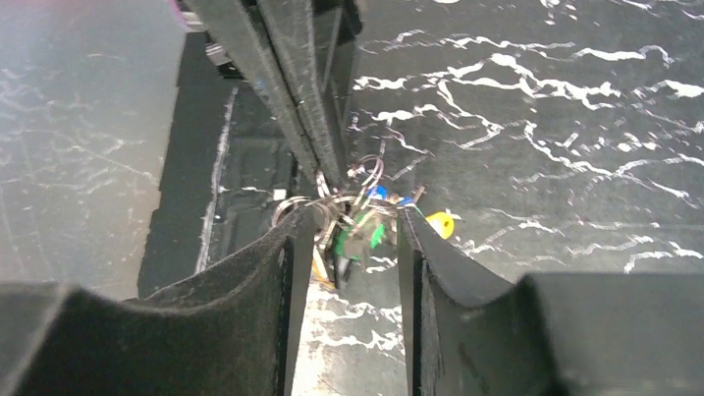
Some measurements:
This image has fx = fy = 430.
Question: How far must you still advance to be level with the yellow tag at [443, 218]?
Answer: The yellow tag at [443, 218] is 10.8 cm ahead.

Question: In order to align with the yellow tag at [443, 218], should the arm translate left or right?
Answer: The yellow tag at [443, 218]? right.

